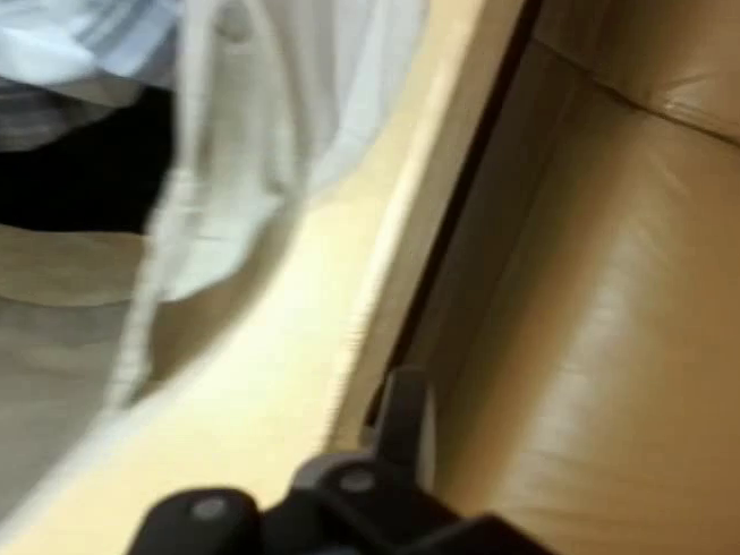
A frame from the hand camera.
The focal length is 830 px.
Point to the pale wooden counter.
x=308, y=317

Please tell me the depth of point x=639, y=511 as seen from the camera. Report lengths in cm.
roughly 87.5 cm

